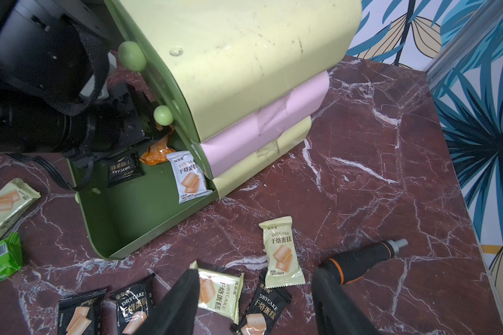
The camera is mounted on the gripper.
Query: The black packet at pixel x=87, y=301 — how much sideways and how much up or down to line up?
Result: left 214 millimeters, then down 162 millimeters
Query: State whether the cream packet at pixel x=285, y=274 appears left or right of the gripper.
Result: right
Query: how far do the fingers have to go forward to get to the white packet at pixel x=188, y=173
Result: ~216 millimeters
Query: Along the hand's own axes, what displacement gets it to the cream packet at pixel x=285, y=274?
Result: right 41 millimeters, then down 154 millimeters, then forward 116 millimeters
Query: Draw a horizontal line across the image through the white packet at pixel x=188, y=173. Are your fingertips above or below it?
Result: below
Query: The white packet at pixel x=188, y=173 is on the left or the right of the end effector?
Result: left
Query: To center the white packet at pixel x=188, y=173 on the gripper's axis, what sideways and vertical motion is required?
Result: left 112 millimeters, then down 59 millimeters
